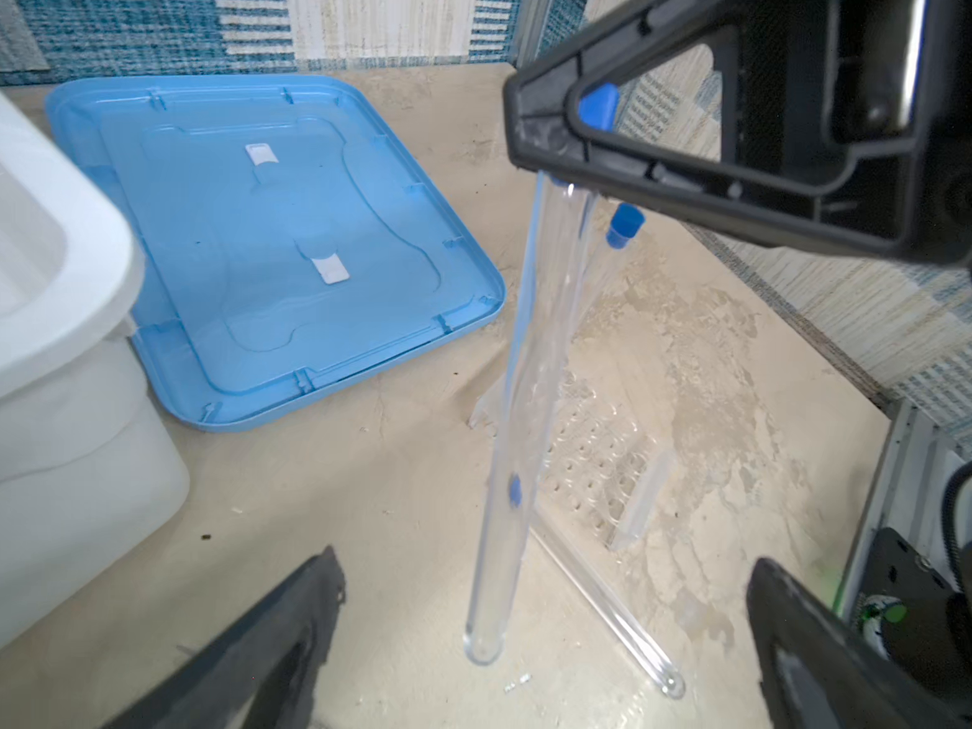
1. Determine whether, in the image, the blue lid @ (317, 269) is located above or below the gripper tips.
The blue lid @ (317, 269) appears above the gripper tips in the image.
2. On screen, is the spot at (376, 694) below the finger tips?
Yes.
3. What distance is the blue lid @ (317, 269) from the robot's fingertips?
The blue lid @ (317, 269) is 31.2 centimetres away.
